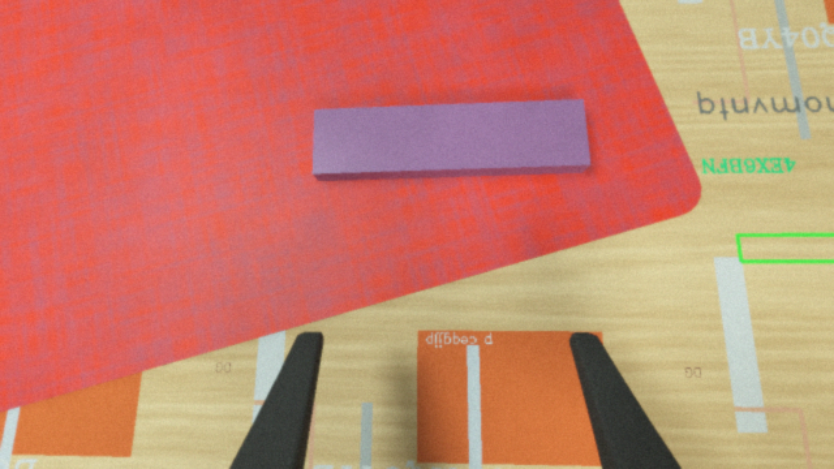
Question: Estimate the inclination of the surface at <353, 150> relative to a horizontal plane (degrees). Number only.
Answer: 0

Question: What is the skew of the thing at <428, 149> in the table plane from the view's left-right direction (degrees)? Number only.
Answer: 1

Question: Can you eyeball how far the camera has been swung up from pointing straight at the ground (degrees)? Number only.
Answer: 12

